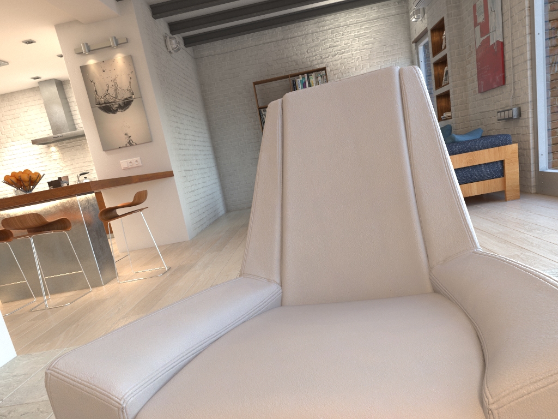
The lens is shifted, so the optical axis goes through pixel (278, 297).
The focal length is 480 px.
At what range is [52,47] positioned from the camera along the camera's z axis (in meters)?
6.49

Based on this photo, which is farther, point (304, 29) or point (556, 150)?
point (304, 29)

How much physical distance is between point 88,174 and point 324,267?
869cm

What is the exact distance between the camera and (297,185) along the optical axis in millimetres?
1368

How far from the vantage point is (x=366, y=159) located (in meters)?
1.30

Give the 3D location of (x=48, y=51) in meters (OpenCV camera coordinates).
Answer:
(-3.22, -3.45, 6.64)

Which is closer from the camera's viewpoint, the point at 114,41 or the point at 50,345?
the point at 50,345

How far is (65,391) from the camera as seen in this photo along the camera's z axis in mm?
906

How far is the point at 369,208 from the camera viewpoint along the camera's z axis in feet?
4.26

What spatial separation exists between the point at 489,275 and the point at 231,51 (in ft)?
29.5

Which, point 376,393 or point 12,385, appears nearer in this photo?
point 376,393

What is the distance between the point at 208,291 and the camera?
131 centimetres

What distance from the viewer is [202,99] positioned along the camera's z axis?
8878mm

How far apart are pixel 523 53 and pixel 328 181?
439cm

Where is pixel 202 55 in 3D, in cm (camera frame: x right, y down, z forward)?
(-141, -446, 875)

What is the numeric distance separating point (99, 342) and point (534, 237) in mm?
3080

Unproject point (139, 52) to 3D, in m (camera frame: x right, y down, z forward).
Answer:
(-1.68, -2.96, 5.73)

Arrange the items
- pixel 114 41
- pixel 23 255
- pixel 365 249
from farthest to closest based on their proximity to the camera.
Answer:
pixel 114 41 > pixel 23 255 > pixel 365 249

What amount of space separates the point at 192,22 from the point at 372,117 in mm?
7106

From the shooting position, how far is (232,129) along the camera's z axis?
29.9 feet

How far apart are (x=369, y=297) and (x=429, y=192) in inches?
12.5

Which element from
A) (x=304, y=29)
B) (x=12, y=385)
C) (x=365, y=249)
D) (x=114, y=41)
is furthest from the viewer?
(x=304, y=29)

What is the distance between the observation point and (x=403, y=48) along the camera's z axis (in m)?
8.56
